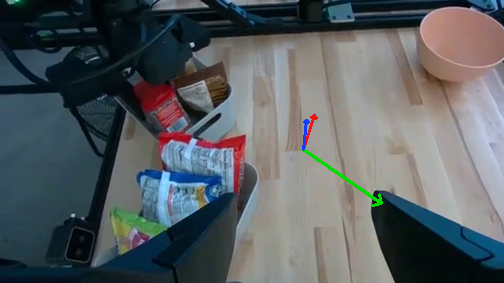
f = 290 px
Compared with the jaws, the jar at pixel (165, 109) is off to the left.
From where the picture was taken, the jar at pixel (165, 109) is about 0.388 m away.
